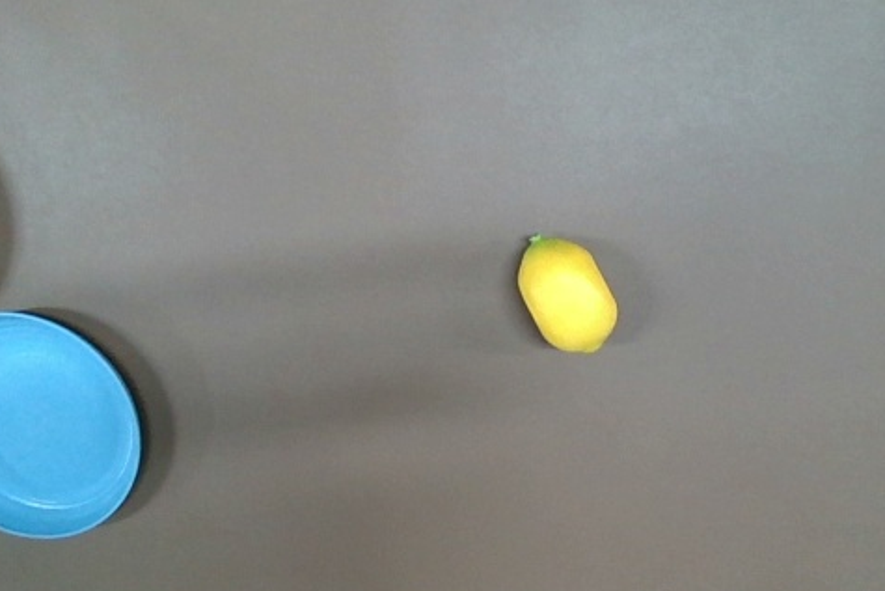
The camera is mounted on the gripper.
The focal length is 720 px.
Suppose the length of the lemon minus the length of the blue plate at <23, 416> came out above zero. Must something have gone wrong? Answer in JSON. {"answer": "yes"}
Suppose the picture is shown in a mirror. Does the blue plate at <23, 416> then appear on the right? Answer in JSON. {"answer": "yes"}
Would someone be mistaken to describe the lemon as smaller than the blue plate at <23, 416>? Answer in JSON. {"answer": "no"}
